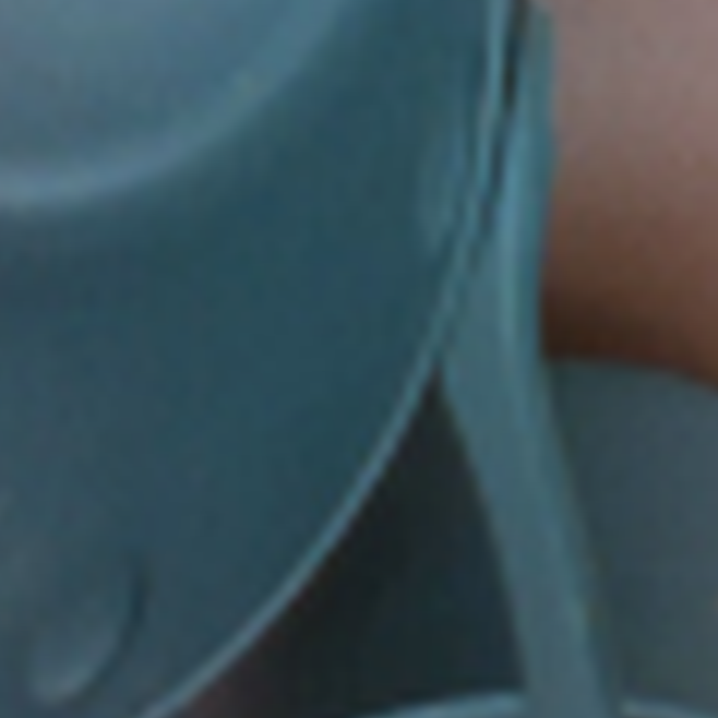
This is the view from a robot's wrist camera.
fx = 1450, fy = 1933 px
pixel <89, 400> distance to camera (inches) ... 6
depth at pixel <29, 341> (inches) ... 6
pixel <41, 257> depth (from camera) (inches) ... 6
sensor-to-pixel <65, 508> distance (inches) ... 6
pixel <65, 293> camera distance (inches) ... 6
true distance pixel <65, 293> to pixel <17, 41> (inches) ... 1
